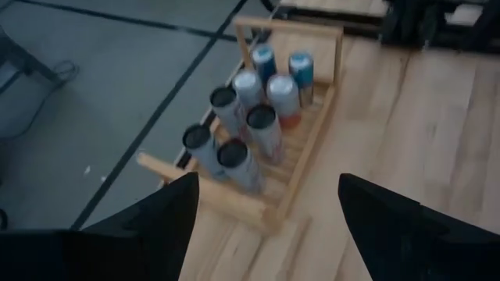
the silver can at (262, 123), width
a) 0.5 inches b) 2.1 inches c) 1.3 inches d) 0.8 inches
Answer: b) 2.1 inches
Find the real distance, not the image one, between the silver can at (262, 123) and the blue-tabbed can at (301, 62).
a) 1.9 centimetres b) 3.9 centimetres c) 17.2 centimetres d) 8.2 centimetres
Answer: c) 17.2 centimetres
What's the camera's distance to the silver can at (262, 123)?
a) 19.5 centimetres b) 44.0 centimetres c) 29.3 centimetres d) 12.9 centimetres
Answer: b) 44.0 centimetres
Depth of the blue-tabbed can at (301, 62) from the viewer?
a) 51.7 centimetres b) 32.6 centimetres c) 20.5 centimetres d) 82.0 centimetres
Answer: a) 51.7 centimetres
